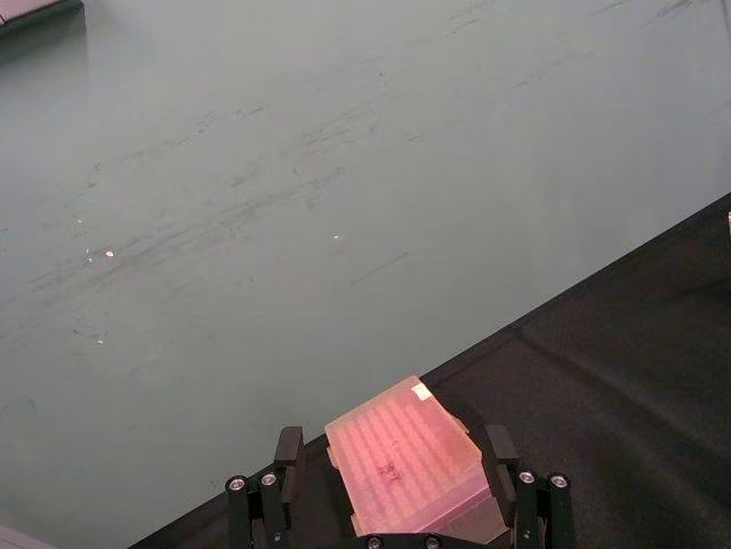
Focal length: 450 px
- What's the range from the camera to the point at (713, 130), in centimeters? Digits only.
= 93.6
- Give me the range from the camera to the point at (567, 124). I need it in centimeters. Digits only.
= 81.7
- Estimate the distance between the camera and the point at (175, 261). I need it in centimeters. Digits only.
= 64.3
